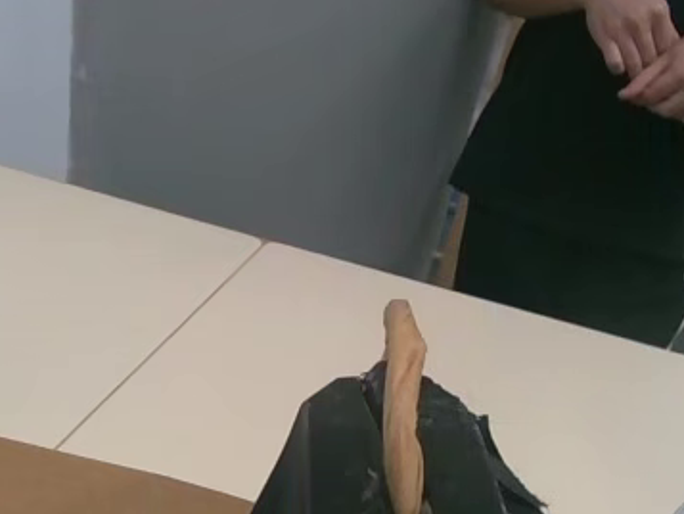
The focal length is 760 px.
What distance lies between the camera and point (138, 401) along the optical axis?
0.423 meters

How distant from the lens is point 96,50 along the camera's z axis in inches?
36.85

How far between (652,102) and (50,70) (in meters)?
0.668

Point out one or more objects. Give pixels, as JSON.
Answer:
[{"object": "tan cord loop handle", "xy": [399, 380]}]

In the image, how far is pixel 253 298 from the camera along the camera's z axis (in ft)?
1.843

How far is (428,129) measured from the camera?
1.002m

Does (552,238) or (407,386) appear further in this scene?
(552,238)

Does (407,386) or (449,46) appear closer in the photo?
(407,386)

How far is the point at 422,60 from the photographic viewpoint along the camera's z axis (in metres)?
0.957

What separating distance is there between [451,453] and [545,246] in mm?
920

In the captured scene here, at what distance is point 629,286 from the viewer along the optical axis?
37.31 inches

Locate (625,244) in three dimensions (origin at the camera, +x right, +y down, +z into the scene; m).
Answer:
(0.336, -0.014, 0.915)

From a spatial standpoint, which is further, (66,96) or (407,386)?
(66,96)

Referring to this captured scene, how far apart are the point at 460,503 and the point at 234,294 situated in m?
0.505

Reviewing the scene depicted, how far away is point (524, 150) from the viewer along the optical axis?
937 millimetres

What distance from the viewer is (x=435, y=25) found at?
947mm

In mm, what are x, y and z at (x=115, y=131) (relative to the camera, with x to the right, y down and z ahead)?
(-288, -159, 973)
